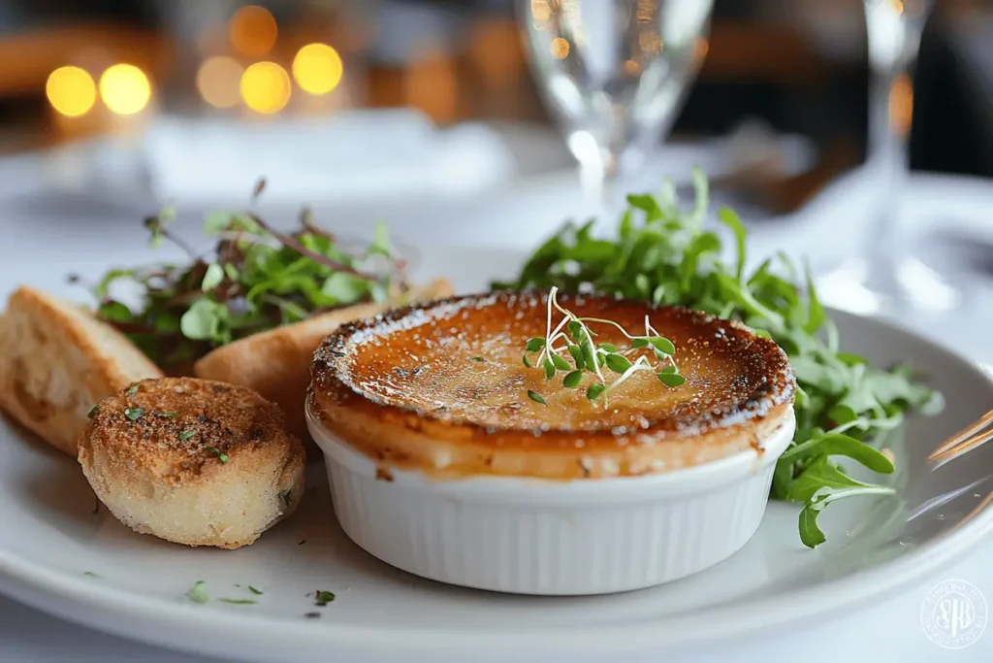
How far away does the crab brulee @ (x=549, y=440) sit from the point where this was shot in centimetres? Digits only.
33.6

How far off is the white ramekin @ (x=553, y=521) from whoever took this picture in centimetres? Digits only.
34.1

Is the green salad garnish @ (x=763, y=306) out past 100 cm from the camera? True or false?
false

